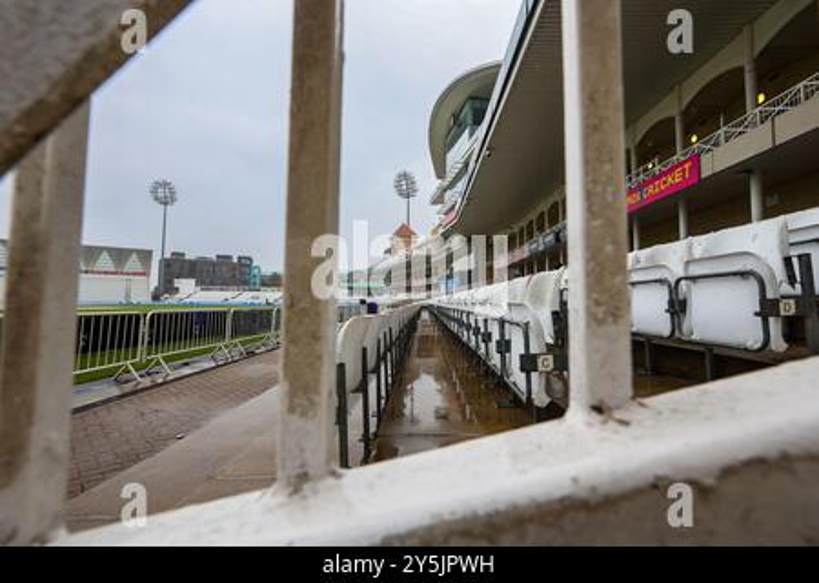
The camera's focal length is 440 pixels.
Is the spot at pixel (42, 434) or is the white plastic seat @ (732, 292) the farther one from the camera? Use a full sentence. Seen from the camera, of the spot at pixel (42, 434) and the white plastic seat @ (732, 292) the further one is the white plastic seat @ (732, 292).
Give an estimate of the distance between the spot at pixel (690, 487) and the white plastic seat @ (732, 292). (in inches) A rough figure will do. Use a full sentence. A string stretched from the spot at pixel (690, 487) to the white plastic seat @ (732, 292) would measure 45 inches.
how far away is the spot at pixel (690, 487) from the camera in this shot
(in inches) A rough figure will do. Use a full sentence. From where the picture was taken, the spot at pixel (690, 487) is about 30 inches away.
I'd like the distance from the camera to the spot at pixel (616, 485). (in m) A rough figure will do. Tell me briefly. The spot at pixel (616, 485) sits 0.76 meters from the camera.
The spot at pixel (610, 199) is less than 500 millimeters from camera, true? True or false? False.
